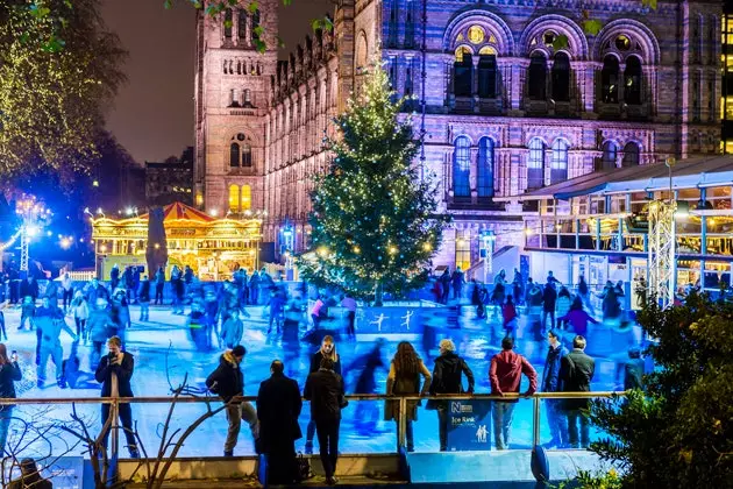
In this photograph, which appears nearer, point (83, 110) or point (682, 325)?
point (682, 325)

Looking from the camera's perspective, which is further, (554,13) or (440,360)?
(554,13)

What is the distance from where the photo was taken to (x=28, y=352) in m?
19.2

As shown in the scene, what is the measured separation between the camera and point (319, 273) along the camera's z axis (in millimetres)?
28781

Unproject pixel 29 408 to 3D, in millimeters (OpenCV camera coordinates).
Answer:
(-3142, 1525, 8727)

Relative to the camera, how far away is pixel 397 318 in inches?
881

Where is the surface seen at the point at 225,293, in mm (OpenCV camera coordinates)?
(-3041, 1064, 20125)

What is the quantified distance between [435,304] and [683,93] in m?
21.4

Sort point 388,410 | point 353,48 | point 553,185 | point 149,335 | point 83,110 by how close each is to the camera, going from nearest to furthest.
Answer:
point 388,410 < point 149,335 < point 83,110 < point 553,185 < point 353,48

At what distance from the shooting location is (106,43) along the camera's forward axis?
92.2 ft

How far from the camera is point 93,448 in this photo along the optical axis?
5156 mm

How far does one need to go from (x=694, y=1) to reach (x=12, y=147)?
106 ft

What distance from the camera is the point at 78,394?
47.0 feet

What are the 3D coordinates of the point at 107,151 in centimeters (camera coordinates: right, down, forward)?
(-1970, -704, 7119)

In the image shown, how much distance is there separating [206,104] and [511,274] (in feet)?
147

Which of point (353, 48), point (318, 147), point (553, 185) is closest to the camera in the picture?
point (553, 185)

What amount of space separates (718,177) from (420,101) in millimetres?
18582

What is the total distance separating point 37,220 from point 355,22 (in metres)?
18.1

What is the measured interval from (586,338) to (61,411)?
464 inches

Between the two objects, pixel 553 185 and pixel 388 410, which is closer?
pixel 388 410

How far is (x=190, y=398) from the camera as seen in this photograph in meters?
8.55

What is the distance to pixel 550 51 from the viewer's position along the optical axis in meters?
42.5

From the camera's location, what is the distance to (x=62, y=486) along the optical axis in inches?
358
